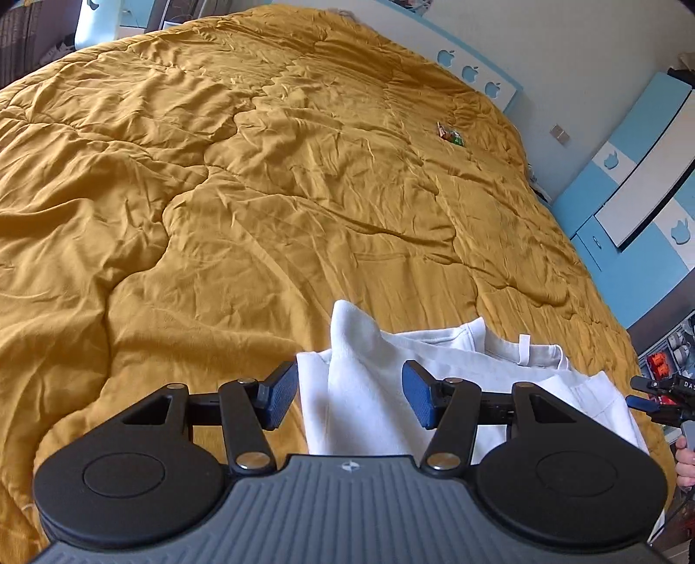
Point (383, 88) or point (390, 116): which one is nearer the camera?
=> Point (390, 116) sits closer.
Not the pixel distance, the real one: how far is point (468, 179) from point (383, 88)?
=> That's roughly 28.9 inches.
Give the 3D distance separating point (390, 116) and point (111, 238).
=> It's about 33.4 inches.
